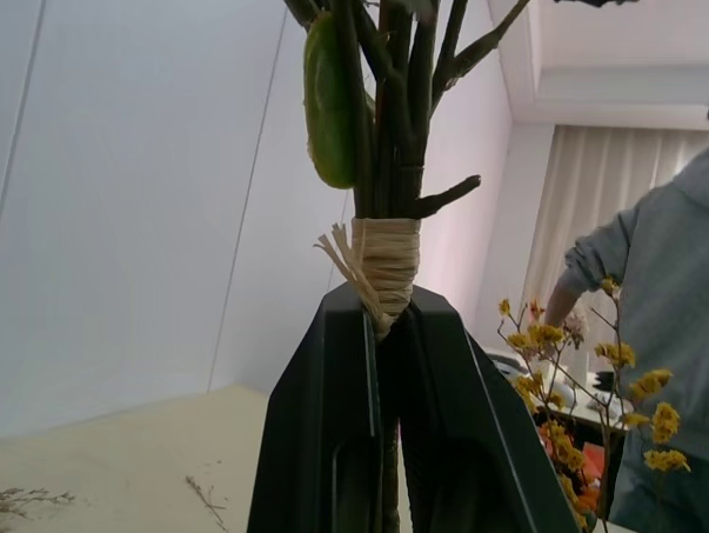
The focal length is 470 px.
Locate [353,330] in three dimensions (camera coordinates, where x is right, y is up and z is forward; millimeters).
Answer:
(0, -10, 70)

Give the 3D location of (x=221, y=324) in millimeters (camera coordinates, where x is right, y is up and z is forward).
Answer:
(-212, -92, 735)

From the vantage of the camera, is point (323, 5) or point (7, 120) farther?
point (7, 120)

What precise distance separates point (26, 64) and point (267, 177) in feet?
1.273

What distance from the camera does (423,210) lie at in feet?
0.281

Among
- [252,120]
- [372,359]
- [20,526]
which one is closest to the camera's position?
[372,359]

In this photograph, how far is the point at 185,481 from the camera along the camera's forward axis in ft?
1.558

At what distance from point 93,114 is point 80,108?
0.049 ft

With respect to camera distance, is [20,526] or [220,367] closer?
[20,526]

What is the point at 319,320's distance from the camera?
73 mm

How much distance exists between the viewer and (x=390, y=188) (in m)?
0.085

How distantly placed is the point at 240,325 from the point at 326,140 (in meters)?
0.726

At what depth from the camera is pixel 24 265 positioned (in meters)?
0.435

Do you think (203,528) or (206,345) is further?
(206,345)

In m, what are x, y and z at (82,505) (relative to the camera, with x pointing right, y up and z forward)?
(-0.236, -0.208, 0.394)

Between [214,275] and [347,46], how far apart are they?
656 millimetres

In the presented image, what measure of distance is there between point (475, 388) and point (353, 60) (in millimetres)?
58

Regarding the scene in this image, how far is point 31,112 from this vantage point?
1.366ft

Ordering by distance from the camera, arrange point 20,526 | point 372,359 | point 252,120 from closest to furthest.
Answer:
point 372,359
point 20,526
point 252,120

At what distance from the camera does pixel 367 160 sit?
0.084 meters

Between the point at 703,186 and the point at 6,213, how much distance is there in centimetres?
116.1

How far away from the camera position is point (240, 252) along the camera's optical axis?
740 millimetres

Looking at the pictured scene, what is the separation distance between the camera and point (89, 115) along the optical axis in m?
0.468
